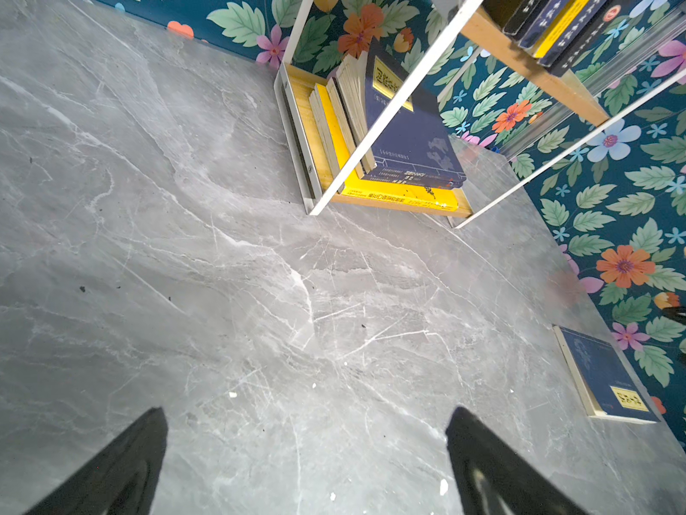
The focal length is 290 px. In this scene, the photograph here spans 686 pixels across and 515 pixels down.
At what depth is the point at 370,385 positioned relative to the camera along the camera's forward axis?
0.278m

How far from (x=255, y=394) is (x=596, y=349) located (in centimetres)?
62.5

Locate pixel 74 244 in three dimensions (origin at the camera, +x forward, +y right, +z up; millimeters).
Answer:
(185, -193, 9)

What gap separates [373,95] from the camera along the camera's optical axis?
326 millimetres

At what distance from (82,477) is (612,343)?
867 mm

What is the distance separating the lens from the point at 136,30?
30.6cm

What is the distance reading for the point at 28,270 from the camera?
164mm

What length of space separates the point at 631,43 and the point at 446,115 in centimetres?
40.0

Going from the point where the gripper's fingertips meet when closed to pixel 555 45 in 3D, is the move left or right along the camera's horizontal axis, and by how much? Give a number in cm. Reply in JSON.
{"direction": "right", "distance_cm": 16.1}

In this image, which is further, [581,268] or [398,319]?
[581,268]

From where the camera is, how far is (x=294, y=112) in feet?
1.136

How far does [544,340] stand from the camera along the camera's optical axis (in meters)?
0.501

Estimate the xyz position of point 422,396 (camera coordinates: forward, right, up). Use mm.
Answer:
(309, 81, -135)

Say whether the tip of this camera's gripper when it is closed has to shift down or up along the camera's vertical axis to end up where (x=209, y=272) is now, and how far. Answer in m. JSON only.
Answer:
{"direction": "up", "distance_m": 0.040}

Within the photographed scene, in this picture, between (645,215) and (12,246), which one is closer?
(12,246)

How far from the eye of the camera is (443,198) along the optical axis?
42.1cm

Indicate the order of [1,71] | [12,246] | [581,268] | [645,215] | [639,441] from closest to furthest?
1. [12,246]
2. [1,71]
3. [639,441]
4. [645,215]
5. [581,268]

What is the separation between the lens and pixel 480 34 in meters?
0.205

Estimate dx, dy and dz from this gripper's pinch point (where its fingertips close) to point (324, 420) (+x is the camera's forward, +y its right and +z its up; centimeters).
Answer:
(14.4, -0.4, -7.5)

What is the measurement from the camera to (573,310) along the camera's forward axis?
62.6cm

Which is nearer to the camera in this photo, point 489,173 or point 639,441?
point 639,441

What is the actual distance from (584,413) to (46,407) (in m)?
0.634

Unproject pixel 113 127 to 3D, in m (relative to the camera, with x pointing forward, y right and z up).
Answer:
(0.240, -0.210, 0.112)

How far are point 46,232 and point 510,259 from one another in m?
0.644

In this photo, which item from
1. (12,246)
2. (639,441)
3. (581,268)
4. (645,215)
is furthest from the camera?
(581,268)

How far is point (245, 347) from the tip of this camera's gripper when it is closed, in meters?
0.150

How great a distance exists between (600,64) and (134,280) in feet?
3.237
